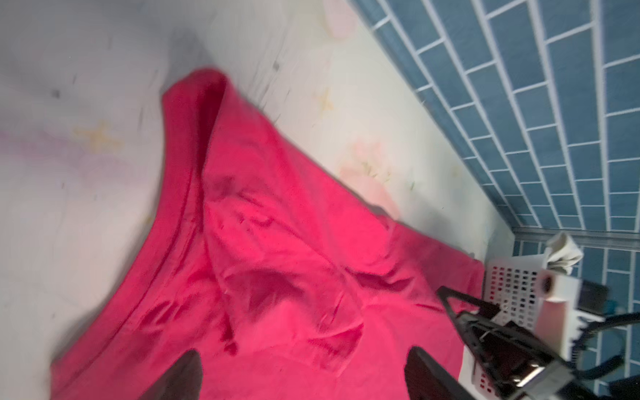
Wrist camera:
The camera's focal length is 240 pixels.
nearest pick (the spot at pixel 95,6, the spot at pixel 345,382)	The spot at pixel 95,6
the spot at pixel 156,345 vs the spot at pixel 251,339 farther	The spot at pixel 251,339
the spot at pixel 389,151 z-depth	13.8 in
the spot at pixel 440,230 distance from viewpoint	18.1 in
